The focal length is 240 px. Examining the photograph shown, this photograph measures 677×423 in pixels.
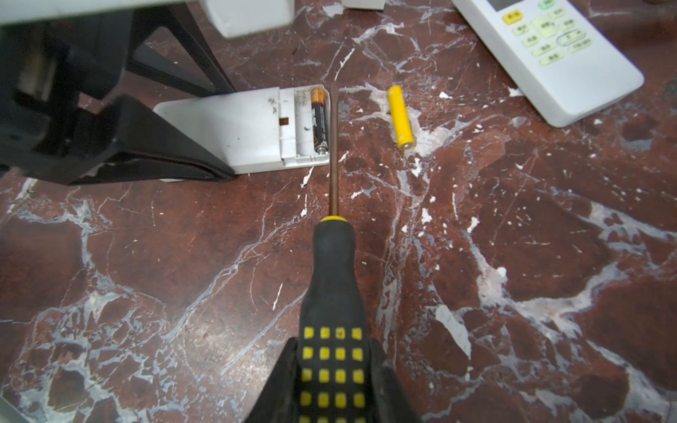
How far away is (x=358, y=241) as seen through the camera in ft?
0.494

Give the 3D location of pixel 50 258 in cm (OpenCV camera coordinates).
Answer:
(-19.5, 3.0, 16.6)

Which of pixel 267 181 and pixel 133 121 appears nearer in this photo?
pixel 133 121

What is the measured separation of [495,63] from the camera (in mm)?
177

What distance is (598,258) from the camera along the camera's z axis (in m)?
0.137

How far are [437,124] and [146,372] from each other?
0.237m

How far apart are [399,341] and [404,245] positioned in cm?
5.1

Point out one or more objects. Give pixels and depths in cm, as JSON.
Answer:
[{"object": "table", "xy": [513, 256], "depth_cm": 14.1}, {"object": "yellow battery", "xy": [401, 117], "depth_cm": 16.3}]

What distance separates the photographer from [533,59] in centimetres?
15.6

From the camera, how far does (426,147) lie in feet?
0.537

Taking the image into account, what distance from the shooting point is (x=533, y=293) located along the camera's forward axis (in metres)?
0.135

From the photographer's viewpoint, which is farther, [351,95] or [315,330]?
[351,95]

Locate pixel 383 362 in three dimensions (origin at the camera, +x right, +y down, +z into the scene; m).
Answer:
(0.015, 0.040, 0.067)

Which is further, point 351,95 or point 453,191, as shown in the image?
point 351,95

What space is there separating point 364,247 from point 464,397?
8.9cm

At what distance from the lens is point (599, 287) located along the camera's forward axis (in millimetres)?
133

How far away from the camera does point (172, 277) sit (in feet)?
0.509

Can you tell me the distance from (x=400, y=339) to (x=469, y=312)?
42 millimetres
